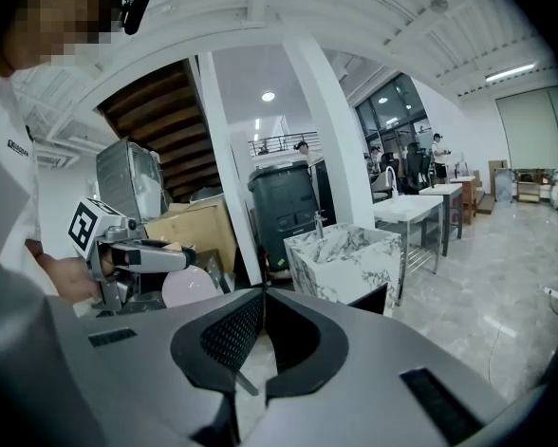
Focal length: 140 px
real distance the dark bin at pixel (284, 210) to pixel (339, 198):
46.6 centimetres
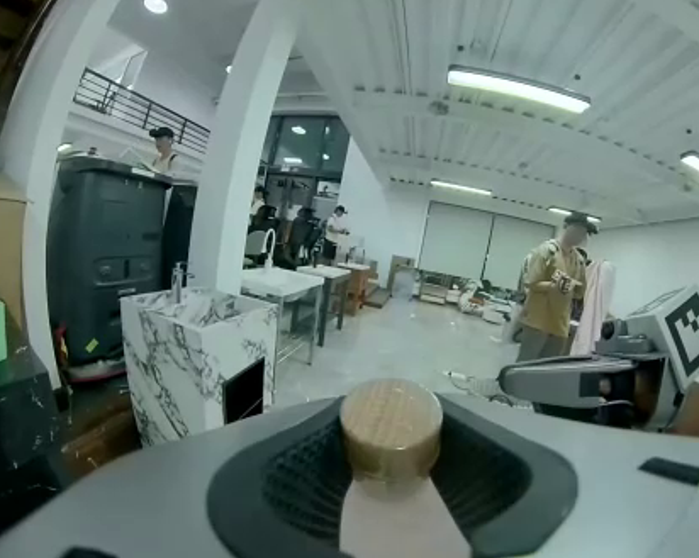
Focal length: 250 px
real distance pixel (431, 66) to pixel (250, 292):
249.4 centimetres
